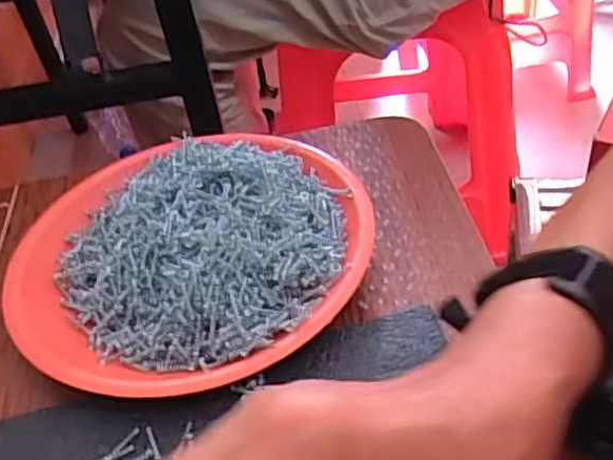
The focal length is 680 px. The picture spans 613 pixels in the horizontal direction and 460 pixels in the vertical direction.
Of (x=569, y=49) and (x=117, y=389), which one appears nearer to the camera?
(x=117, y=389)

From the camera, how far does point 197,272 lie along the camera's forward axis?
344 mm

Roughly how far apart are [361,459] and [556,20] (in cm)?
124.1

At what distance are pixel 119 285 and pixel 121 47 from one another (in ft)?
1.582

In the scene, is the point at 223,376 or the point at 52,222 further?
the point at 52,222

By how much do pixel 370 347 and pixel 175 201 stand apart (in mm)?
138

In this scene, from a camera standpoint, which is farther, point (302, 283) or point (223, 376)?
point (302, 283)

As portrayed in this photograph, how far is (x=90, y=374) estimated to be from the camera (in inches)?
12.89

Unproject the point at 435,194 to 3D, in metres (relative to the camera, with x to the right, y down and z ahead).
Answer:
(0.083, -0.022, 0.424)

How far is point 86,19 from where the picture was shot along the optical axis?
63.5 cm

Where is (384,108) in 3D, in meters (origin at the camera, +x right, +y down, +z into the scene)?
(0.153, -0.235, 1.301)

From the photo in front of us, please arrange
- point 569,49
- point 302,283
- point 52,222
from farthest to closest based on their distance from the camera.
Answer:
1. point 569,49
2. point 52,222
3. point 302,283

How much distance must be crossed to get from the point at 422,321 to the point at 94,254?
7.31 inches

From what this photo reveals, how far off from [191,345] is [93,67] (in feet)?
1.290

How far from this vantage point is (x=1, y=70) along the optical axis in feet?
4.579

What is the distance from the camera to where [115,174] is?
0.436 meters

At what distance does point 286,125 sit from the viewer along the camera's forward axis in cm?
127.9

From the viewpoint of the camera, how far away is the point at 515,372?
19.5cm

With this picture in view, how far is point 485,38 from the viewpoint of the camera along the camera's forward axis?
847mm

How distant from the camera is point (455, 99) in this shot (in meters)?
1.177

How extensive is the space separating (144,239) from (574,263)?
0.739 feet

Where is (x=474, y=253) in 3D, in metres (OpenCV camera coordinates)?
(0.097, 0.014, 0.384)

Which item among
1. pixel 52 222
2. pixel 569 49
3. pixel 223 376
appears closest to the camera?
pixel 223 376
